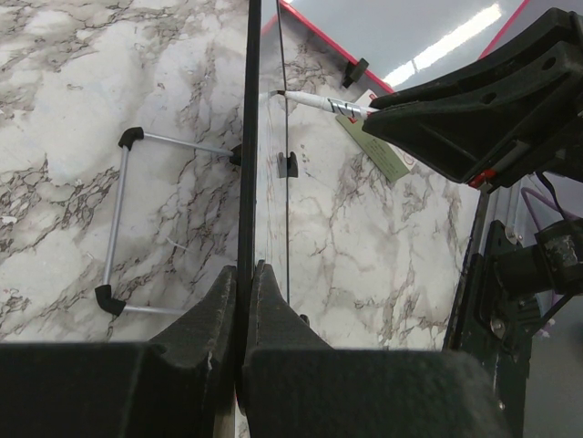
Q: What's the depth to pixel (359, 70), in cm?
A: 51.4 centimeters.
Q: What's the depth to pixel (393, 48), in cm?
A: 52.2 centimeters.
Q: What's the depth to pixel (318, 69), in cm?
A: 52.6 centimeters.
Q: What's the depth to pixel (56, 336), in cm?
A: 24.5 centimeters.
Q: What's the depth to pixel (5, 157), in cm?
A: 26.6 centimeters.
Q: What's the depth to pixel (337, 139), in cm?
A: 49.3 centimeters.
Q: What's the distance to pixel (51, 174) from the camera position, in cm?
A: 28.1 centimeters.
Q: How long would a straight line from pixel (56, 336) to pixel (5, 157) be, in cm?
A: 13.2 centimeters.
